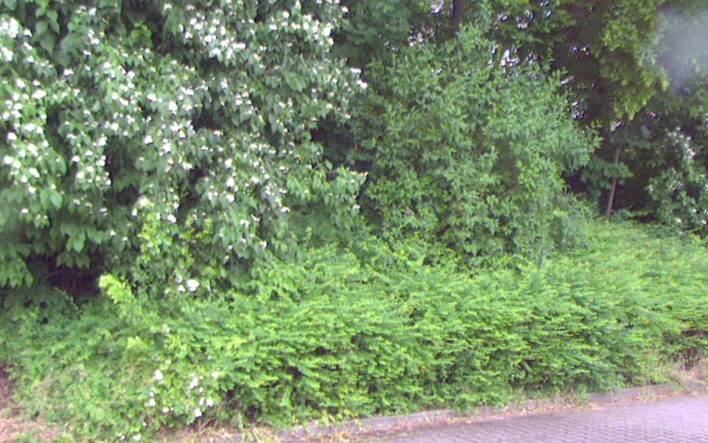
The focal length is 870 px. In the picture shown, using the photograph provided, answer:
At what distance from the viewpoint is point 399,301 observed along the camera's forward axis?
8.03 meters

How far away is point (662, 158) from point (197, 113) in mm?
8908

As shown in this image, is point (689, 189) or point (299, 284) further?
point (689, 189)

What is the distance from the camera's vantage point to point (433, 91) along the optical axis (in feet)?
35.5

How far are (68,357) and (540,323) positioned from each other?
4.57 metres

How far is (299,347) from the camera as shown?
7.21m

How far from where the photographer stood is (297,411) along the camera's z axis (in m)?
7.27

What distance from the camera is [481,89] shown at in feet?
32.3

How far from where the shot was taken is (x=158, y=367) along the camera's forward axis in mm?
6512

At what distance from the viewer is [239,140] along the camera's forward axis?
7.40 meters

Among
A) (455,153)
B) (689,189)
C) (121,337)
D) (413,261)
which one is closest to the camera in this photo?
(121,337)

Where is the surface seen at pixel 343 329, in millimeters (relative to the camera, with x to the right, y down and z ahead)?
(-99, 892, 7428)

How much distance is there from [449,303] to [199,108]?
2858 millimetres

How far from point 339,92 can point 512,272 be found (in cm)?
250

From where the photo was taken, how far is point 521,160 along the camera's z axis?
30.8ft

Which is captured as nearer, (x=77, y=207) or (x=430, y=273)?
(x=77, y=207)

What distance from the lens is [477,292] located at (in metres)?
8.57

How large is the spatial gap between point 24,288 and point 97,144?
1715 millimetres

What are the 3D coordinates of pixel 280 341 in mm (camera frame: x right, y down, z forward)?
(-614, 946, 7117)

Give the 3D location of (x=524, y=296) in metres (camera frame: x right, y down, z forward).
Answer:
(1.64, 0.71, 8.74)

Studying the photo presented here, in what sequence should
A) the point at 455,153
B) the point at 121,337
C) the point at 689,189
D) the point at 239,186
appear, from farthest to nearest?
the point at 689,189 → the point at 455,153 → the point at 239,186 → the point at 121,337

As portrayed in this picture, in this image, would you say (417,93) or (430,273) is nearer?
(430,273)

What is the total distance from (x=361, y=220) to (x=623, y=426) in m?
3.32
